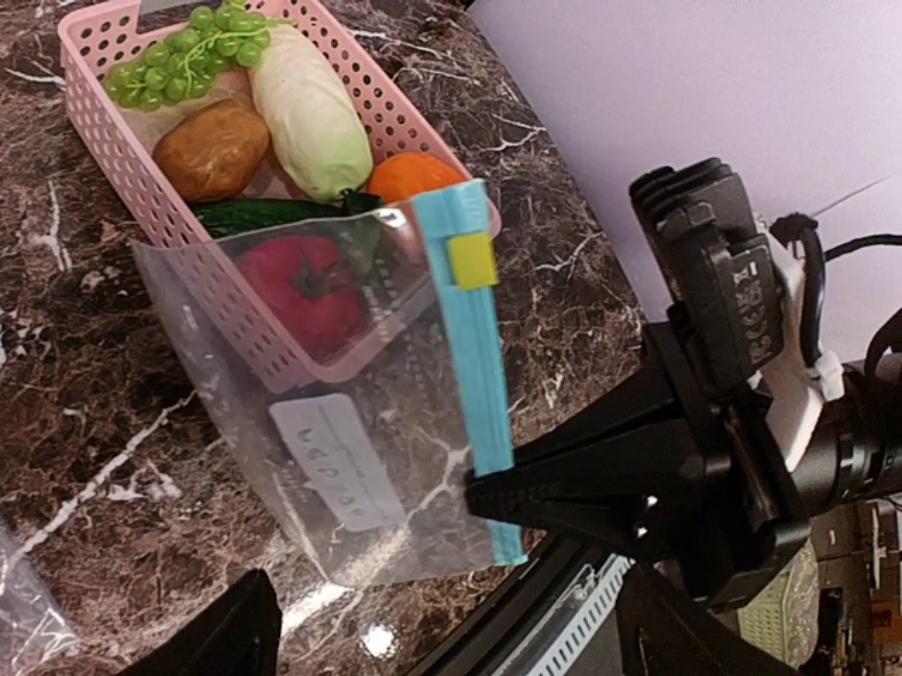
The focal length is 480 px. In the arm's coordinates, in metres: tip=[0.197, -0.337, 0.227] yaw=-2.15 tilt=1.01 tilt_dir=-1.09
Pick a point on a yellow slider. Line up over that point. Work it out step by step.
Yellow slider: at (472, 262)
Where the gripper would land: (226, 549)
Error right in the image ≈ 0.001 m
Error up in the image ≈ 0.076 m
Image right, in the arm's axes = (cos(yaw), sin(yaw)) = (cos(-2.15), sin(-2.15)) = (-0.547, -0.837)
Image up, in the arm's axes = (-sin(yaw), cos(yaw)) = (0.837, -0.547)
Move = error right × image right + error up × image up = 0.001 × (-0.547, -0.837) + 0.076 × (0.837, -0.547) = (0.063, -0.042) m
New position = tip + move = (0.197, -0.337) + (0.063, -0.042) = (0.260, -0.379) m
Length of the move = √(0.063² + (-0.042)²) = 0.076 m
Lined up before moving (within 0.02 m)? 0.076 ≥ 0.02, so no
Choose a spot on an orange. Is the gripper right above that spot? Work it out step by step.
Orange: at (409, 176)
Where the gripper would land: (226, 549)
Error right in the image ≈ 0.066 m
Error up in the image ≈ 0.237 m
Image right, in the arm's axes = (cos(yaw), sin(yaw)) = (cos(-2.15), sin(-2.15)) = (-0.547, -0.837)
Image up, in the arm's axes = (-sin(yaw), cos(yaw)) = (0.837, -0.547)
Move = error right × image right + error up × image up = 0.066 × (-0.547, -0.837) + 0.237 × (0.837, -0.547) = (0.162, -0.185) m
New position = tip + move = (0.197, -0.337) + (0.162, -0.185) = (0.359, -0.522) m
Length of the move = √(0.162² + (-0.185)²) = 0.246 m
Lined up (within 0.02 m)? 0.246 ≥ 0.02, so no
